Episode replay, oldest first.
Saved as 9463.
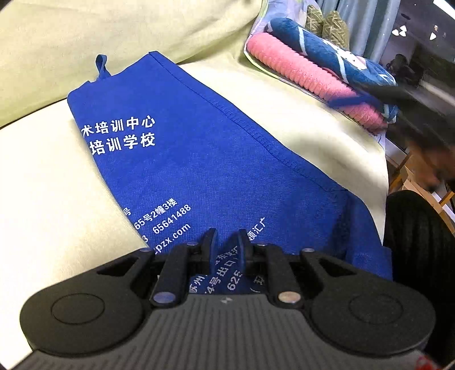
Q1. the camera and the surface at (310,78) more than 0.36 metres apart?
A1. yep

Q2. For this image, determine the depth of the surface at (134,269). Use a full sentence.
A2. The estimated depth of the surface at (134,269) from the camera is 0.076 metres.

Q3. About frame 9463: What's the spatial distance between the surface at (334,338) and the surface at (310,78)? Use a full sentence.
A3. Measured point to point, the surface at (334,338) and the surface at (310,78) are 0.862 metres apart.

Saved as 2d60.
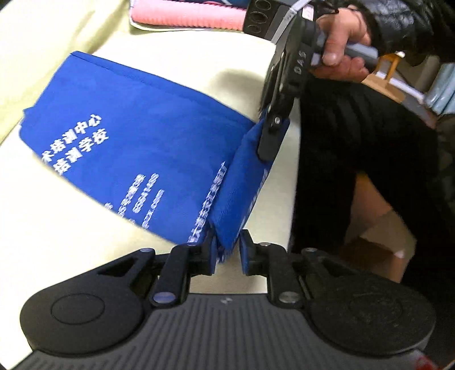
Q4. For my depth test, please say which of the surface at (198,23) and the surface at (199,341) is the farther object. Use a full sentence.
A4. In terms of distance to the camera, between the surface at (198,23) and the surface at (199,341) the larger belongs to the surface at (198,23).

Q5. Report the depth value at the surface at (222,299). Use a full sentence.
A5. The surface at (222,299) is at a depth of 0.062 metres.

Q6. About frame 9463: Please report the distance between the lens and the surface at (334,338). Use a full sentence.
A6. The surface at (334,338) has a depth from the camera of 0.042 metres.

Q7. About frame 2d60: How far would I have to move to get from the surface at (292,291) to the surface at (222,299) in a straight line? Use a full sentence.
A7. The vector from the surface at (292,291) to the surface at (222,299) has a length of 0.024 metres.

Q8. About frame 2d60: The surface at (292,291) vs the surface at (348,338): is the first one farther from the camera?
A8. yep

